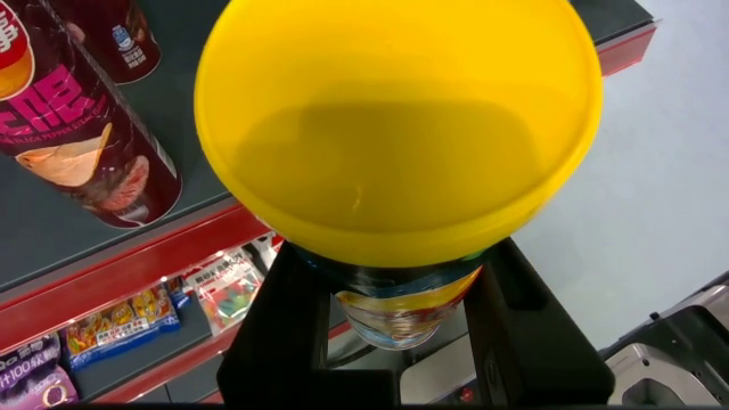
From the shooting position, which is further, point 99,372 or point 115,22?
point 99,372

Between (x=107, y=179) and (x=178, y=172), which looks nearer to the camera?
(x=107, y=179)

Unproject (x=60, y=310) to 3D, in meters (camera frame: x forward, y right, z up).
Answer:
(0.262, -0.216, -0.069)

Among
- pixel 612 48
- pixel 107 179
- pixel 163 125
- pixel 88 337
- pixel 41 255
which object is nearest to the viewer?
pixel 107 179

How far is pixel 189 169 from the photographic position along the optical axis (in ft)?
0.964

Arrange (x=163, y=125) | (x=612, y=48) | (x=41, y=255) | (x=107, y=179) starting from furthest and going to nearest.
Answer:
1. (x=612, y=48)
2. (x=163, y=125)
3. (x=41, y=255)
4. (x=107, y=179)

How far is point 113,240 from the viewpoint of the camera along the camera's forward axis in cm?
26.3

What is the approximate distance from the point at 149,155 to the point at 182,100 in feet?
0.357

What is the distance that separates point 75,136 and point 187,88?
166mm

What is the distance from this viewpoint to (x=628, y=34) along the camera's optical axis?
40.9 cm

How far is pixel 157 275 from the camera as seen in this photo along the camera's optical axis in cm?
28.5

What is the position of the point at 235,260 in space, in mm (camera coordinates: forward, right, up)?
(651, -226, -83)

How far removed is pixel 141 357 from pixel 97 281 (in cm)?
43.9

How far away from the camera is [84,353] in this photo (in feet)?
1.924

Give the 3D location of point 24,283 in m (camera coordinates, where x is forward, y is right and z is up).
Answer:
(0.249, -0.229, -0.047)

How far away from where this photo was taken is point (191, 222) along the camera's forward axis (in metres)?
0.276

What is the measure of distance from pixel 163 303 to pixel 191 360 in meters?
0.114

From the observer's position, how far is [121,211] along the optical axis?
243mm

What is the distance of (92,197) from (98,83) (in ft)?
0.248

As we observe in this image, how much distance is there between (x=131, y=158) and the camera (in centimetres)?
21.9

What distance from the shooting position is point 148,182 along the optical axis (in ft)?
0.792

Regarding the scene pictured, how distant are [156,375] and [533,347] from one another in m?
0.714

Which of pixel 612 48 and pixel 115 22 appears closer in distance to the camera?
pixel 115 22
